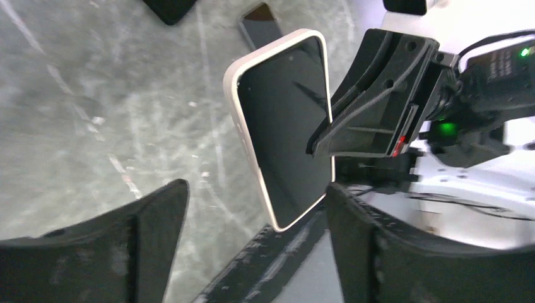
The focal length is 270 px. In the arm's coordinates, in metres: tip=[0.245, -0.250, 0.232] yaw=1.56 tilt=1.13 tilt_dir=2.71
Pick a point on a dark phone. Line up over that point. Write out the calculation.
Dark phone: pixel (258, 26)
Spot straight below the gripper: (137, 179)
Error right in the image: about 0.164 m
Error up in the image: about 0.240 m
Image right, in the arm's axes = (cos(yaw), sin(yaw)) = (cos(1.56), sin(1.56)) = (0.011, 1.000)
Image up, in the arm's axes = (-sin(yaw), cos(yaw)) = (-1.000, 0.011)
Move = error right * image right + error up * image up = 0.164 * (0.011, 1.000) + 0.240 * (-1.000, 0.011) = (-0.238, 0.167) m
Goal = tip + move = (0.245, -0.250) + (-0.238, 0.167) = (0.007, -0.083) m
Distance to move = sqrt((-0.238)^2 + 0.167^2) = 0.291 m
Lined up already (within 0.02 m)? 0.291 >= 0.02, so no
